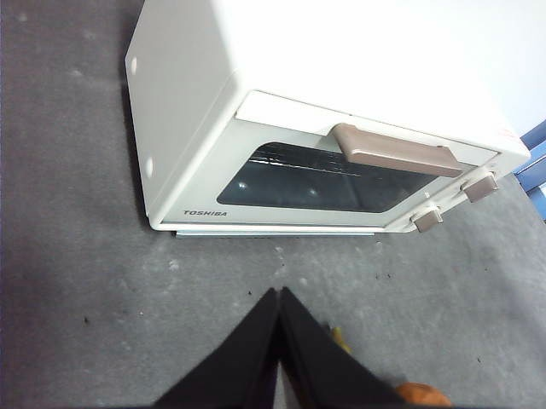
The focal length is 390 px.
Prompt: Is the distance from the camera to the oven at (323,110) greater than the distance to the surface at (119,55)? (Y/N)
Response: N

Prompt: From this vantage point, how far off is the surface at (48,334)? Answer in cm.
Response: 27.7 centimeters

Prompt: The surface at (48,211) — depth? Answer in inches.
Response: 12.7 inches

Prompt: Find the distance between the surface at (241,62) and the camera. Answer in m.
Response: 0.216 meters

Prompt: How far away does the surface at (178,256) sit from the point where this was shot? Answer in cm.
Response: 36.3 centimeters

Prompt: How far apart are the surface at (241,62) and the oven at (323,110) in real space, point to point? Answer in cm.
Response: 6.2 centimeters

